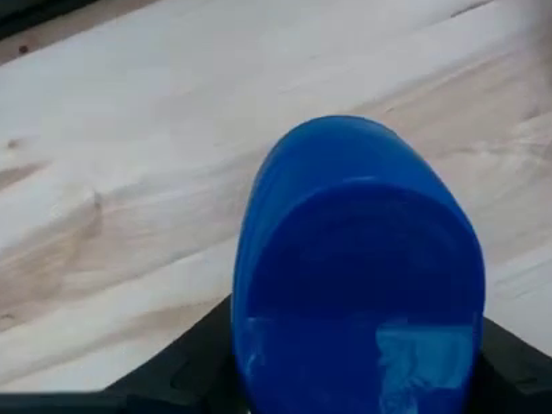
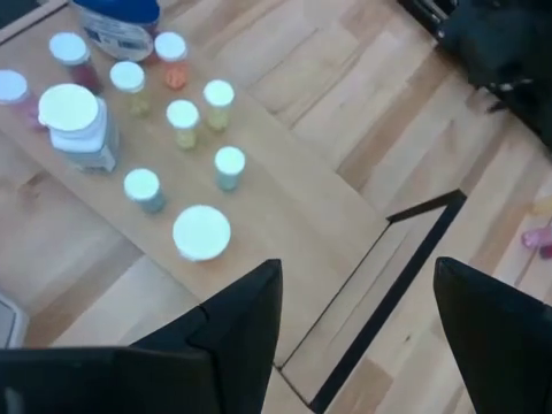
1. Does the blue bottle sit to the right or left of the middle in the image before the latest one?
Right.
